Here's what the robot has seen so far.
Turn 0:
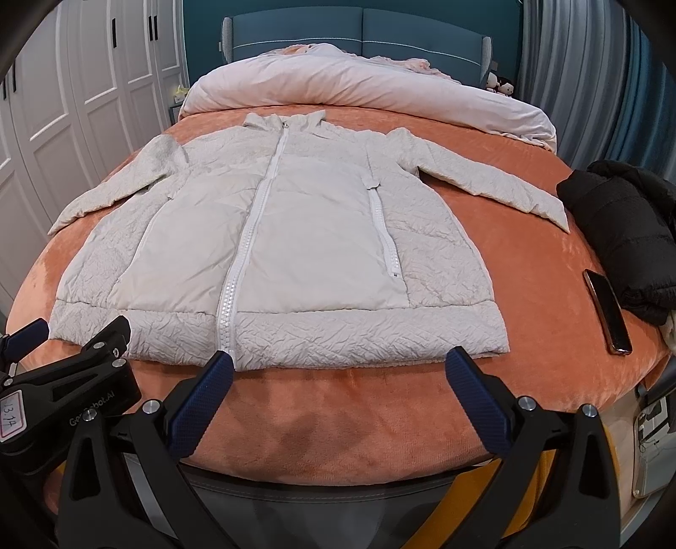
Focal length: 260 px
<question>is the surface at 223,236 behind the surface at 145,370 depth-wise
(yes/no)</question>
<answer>yes</answer>
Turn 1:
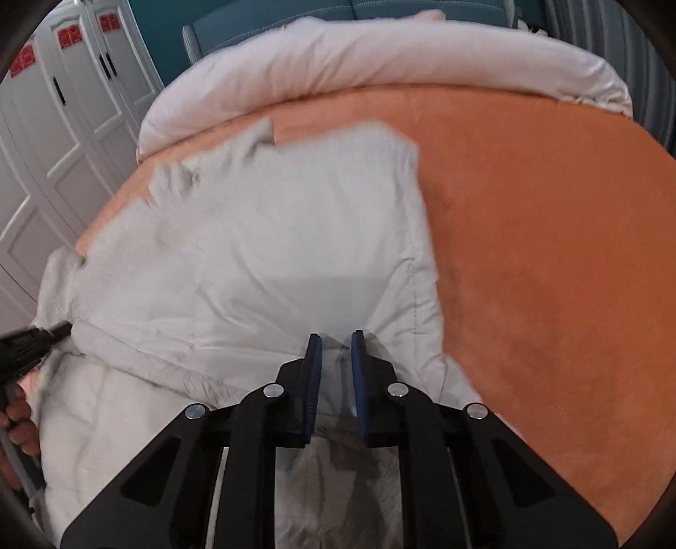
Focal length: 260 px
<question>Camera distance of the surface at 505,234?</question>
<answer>16.1 cm</answer>
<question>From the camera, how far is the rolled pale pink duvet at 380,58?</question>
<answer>40.9 cm</answer>
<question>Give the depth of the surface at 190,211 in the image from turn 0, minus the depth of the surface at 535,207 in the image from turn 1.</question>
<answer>11.4 cm</answer>
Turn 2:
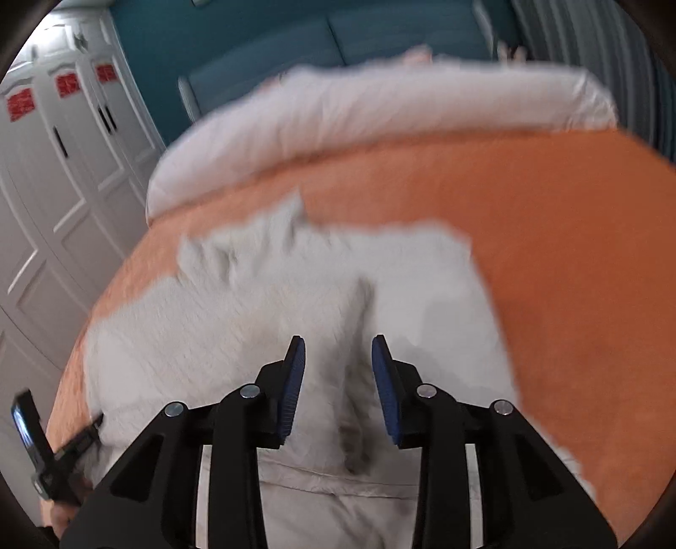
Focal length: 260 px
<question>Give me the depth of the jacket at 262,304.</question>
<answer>23.8 cm</answer>
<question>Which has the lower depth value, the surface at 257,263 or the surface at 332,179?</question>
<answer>the surface at 257,263</answer>
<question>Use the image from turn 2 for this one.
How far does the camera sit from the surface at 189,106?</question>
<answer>116.1 cm</answer>
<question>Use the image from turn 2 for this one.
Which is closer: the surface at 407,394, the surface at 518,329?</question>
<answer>the surface at 407,394</answer>
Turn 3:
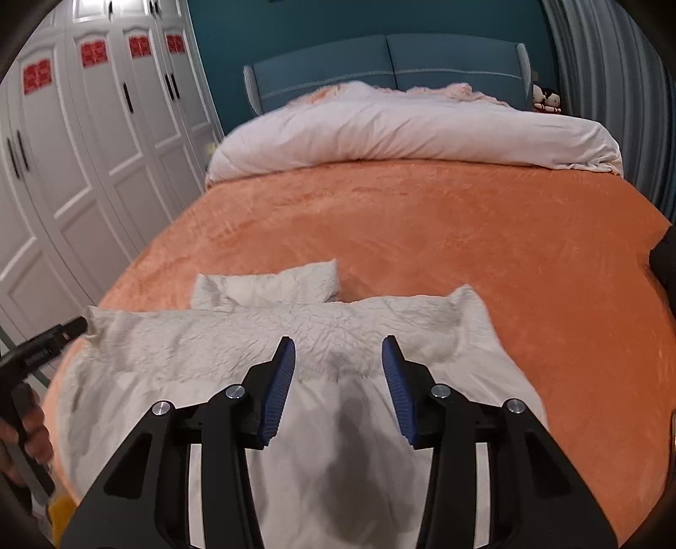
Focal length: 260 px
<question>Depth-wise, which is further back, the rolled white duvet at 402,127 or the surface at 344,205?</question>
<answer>the rolled white duvet at 402,127</answer>
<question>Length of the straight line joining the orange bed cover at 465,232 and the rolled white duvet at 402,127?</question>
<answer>46.0 cm</answer>
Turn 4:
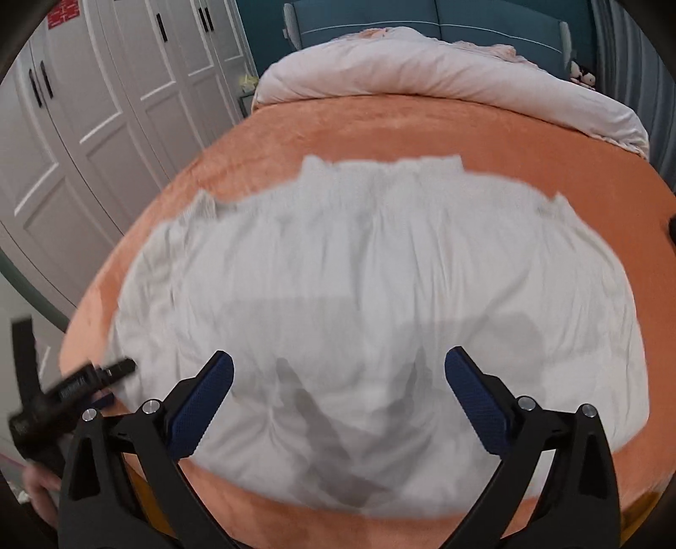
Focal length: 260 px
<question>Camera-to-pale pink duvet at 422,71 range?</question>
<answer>61.5 cm</answer>
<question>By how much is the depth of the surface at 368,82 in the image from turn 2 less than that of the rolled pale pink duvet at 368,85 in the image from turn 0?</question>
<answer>26.8 cm</answer>
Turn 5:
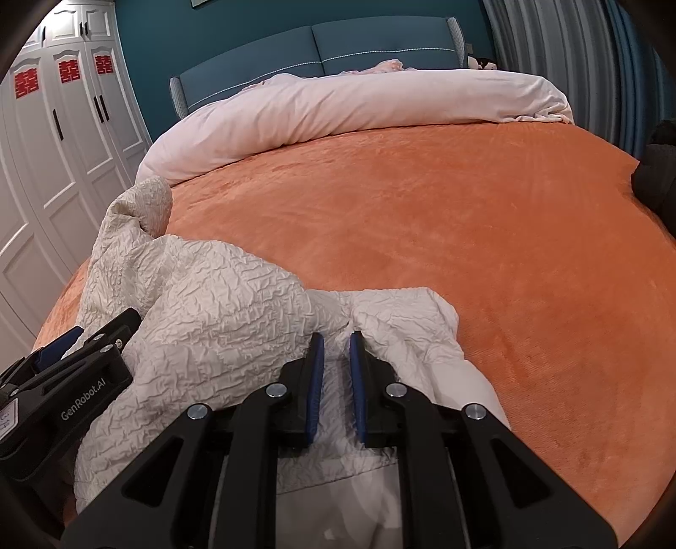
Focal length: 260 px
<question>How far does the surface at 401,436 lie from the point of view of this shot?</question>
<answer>6.2 cm</answer>
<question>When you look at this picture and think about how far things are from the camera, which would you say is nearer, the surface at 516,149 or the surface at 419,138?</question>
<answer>the surface at 516,149</answer>
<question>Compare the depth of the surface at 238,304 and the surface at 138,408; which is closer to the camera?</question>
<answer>the surface at 138,408</answer>
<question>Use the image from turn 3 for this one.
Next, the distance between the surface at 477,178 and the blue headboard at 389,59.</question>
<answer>123.8 cm</answer>
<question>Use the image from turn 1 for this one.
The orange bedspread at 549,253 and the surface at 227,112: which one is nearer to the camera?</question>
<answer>the orange bedspread at 549,253</answer>
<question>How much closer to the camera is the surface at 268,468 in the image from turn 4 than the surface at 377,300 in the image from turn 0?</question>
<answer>8.3 cm</answer>
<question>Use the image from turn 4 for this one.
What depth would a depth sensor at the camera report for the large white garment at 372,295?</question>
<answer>19.7 cm</answer>
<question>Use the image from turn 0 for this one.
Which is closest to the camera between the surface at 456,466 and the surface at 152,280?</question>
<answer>the surface at 456,466</answer>
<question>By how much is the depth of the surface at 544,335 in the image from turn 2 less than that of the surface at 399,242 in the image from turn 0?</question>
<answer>10.8 cm</answer>
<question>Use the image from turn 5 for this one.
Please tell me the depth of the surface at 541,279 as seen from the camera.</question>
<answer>15.9 cm</answer>
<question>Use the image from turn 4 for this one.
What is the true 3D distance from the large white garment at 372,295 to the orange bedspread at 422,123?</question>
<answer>53.1 cm</answer>
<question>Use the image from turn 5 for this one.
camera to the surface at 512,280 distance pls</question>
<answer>16.7 cm</answer>
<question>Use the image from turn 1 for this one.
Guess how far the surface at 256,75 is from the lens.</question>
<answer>47.9 cm</answer>
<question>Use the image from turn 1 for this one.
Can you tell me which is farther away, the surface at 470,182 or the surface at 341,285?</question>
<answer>the surface at 470,182</answer>
